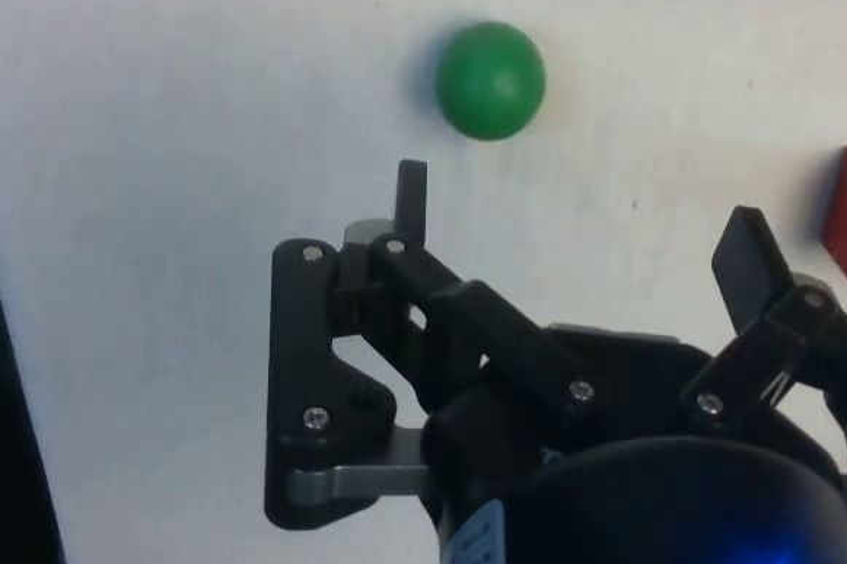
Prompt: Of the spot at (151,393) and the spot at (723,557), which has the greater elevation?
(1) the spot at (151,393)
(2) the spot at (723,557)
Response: 2

